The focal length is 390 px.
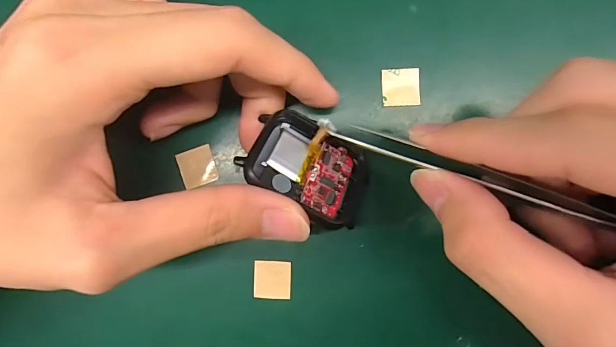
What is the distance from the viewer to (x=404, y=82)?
6.33 inches

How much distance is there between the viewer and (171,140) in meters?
0.16

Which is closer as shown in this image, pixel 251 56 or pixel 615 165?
pixel 615 165

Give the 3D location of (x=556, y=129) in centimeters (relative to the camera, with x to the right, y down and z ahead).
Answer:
(6.3, -1.1, 10.1)

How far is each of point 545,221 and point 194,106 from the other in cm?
13.6

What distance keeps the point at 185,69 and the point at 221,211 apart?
0.146 feet

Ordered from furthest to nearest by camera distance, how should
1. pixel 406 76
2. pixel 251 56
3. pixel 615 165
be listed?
pixel 406 76 > pixel 251 56 > pixel 615 165

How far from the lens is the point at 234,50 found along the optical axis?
0.11m

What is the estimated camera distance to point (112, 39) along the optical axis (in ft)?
0.32

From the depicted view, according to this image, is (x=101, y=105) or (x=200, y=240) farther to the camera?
(x=200, y=240)

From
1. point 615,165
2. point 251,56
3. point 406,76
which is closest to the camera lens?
point 615,165

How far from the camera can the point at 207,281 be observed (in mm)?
163

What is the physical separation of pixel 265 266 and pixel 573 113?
0.390ft

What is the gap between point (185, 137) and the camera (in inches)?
6.33

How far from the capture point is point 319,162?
0.15m

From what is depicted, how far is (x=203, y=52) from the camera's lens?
0.11 metres

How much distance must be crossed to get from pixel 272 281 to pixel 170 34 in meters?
0.10

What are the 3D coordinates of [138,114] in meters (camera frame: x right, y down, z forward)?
(-0.065, -0.022, 0.147)

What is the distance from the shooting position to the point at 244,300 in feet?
0.53

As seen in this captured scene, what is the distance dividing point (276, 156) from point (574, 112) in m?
0.09

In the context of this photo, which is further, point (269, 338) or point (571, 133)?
point (269, 338)

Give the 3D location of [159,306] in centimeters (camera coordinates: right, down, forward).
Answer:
(-6.1, 5.5, 16.0)
